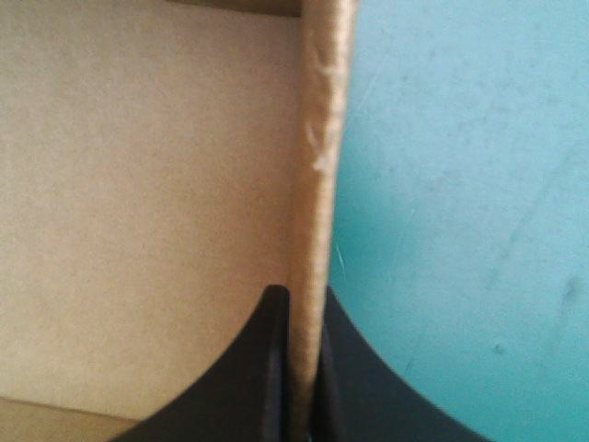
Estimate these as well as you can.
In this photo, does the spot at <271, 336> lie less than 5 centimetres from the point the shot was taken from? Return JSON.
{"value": false}

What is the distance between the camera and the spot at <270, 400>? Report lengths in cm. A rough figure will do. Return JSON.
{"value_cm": 7}

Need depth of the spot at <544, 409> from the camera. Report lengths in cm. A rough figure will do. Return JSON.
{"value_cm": 19}

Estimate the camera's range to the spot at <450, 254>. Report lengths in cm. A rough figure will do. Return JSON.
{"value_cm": 19}

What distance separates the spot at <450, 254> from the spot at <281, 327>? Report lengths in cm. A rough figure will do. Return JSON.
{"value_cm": 11}

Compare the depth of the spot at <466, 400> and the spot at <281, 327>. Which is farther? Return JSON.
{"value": "spot at <466, 400>"}

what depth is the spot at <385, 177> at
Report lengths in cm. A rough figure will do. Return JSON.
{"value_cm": 18}

